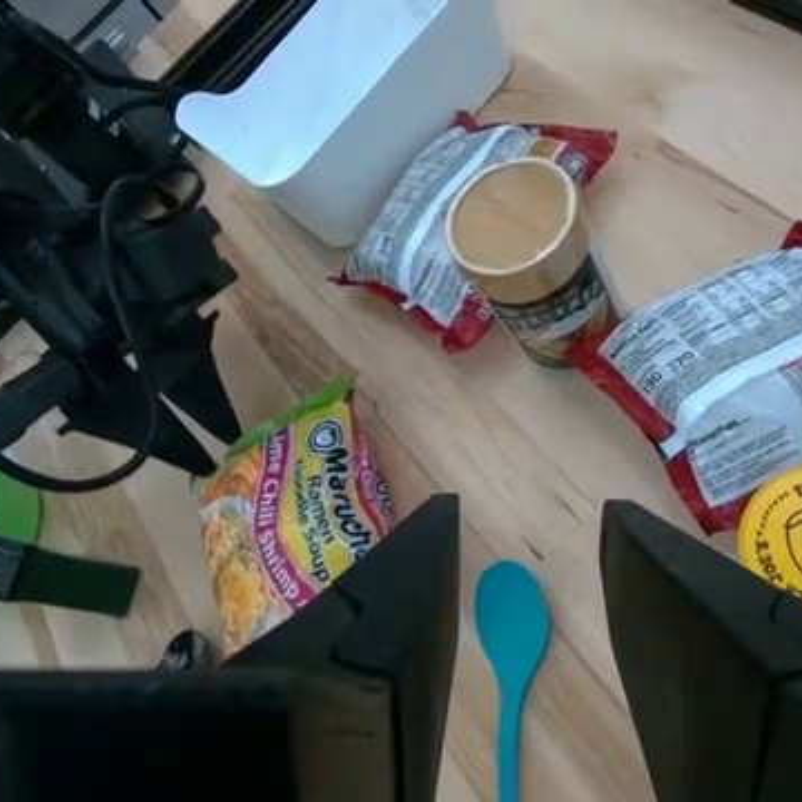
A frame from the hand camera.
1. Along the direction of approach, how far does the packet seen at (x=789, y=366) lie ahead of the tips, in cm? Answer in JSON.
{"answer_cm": 18.5}
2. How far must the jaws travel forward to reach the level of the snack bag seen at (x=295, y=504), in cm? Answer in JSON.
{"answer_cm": 23.4}
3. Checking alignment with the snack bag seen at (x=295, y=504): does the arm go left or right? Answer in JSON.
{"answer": "left"}
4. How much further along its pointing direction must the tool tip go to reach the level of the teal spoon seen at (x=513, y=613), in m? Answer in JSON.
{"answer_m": 0.193}
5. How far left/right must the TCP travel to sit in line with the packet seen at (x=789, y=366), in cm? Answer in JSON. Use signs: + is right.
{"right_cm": 12.0}
